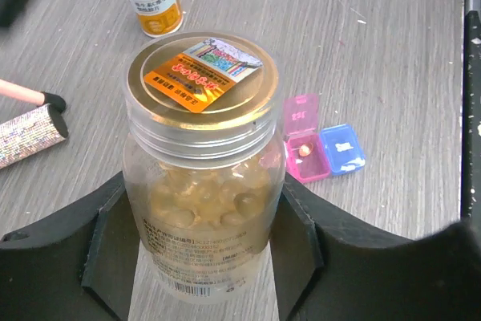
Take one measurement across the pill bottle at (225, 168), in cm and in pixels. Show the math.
Real size ≈ 4.9 cm
Edge pixels: (123, 168), (284, 168)
Apparent size = 284 − 123 = 161 px
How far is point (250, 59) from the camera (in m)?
0.089
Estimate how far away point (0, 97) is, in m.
0.385
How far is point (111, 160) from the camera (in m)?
0.336
